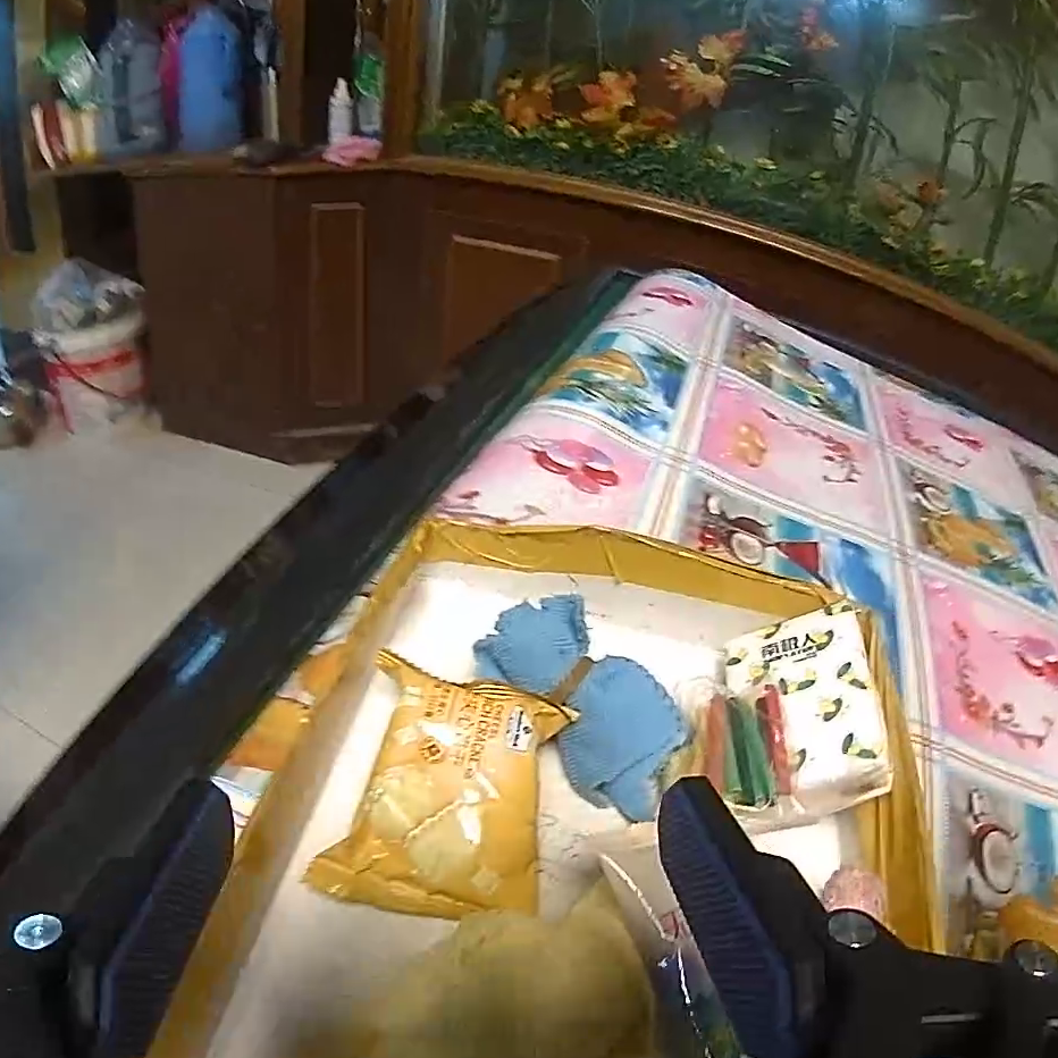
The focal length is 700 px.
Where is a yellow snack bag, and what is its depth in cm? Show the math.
Location: (445, 800)
Edges: (415, 913), (478, 682)
Span in the image = √((478 − 415)² + (913 − 682)²) = 239 px
Physical span ≈ 7.1 cm
Depth = focal length × physical span ÷ span in the image = 700 × 7.1 ÷ 239 = 20.8 cm
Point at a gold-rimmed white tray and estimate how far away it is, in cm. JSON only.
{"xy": [593, 542], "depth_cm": 26.0}
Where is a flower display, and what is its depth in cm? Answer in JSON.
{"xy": [820, 86], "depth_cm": 88.7}
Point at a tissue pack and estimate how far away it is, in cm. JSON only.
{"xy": [807, 711], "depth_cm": 20.8}
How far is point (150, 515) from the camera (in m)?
1.517
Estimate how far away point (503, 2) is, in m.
1.006
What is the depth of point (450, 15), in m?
1.058
